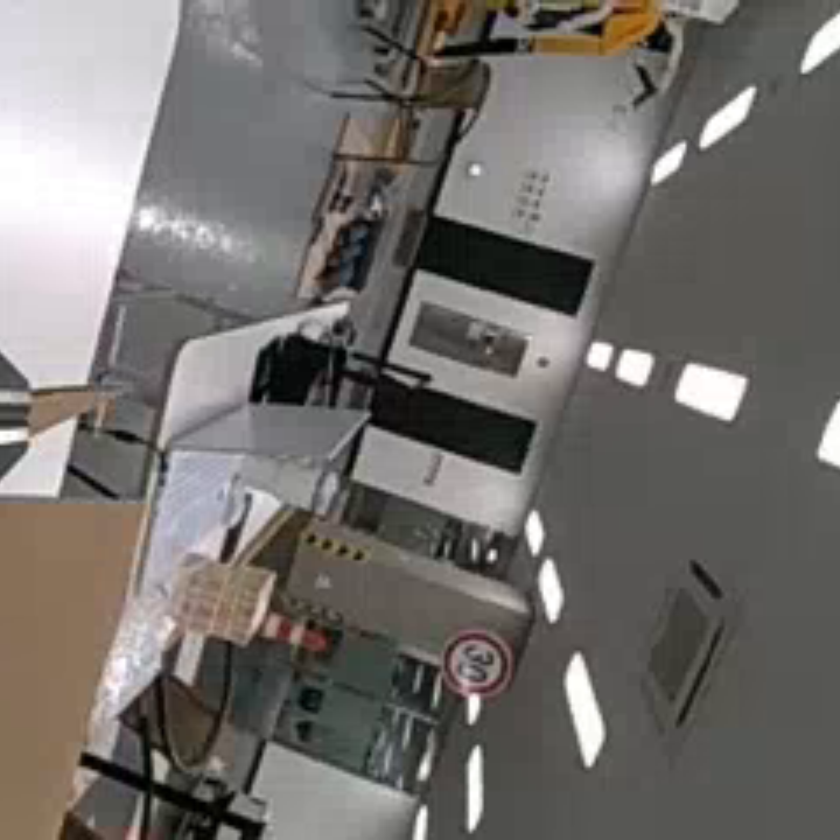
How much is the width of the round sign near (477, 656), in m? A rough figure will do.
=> 0.43 m
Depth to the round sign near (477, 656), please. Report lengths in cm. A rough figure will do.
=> 494 cm
